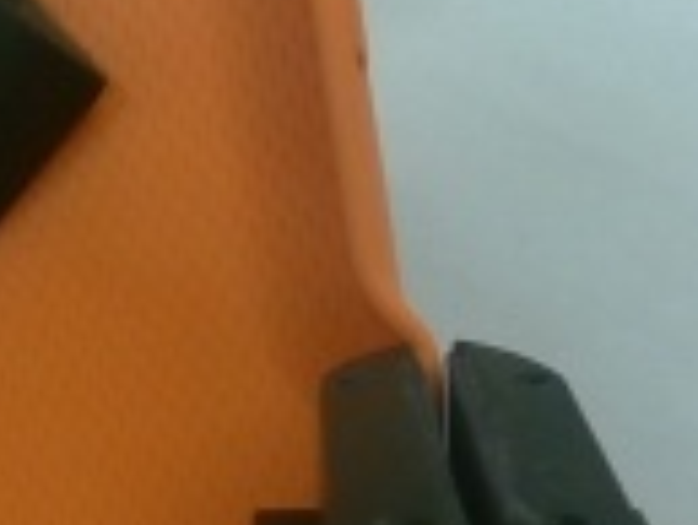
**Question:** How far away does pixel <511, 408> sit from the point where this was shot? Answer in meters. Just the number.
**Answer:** 0.095

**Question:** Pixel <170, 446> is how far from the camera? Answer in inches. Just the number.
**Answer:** 4.7

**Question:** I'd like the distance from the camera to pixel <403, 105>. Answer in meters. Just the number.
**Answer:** 0.357

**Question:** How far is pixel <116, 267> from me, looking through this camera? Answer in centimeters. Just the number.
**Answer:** 12.0

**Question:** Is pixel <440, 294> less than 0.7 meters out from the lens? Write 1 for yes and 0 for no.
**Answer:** 1

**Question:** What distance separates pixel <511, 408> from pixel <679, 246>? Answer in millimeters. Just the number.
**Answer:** 236

